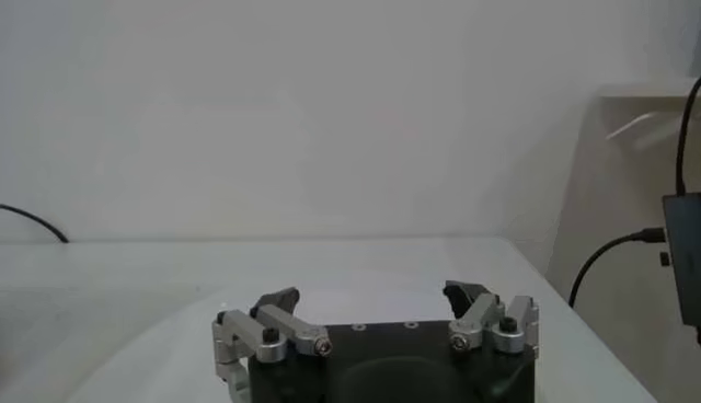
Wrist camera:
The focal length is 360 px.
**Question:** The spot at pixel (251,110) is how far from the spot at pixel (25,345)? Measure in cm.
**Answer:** Looks like 36.4cm.

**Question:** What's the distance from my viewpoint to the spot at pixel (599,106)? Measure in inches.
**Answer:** 18.4in, roughly.

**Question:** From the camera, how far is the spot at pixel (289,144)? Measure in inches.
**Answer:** Around 20.8in.

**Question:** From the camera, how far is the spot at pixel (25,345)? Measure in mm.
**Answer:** Estimated at 344mm.

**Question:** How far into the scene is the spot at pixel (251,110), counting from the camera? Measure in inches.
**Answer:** Maybe 20.3in.

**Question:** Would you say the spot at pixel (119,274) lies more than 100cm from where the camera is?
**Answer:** nope

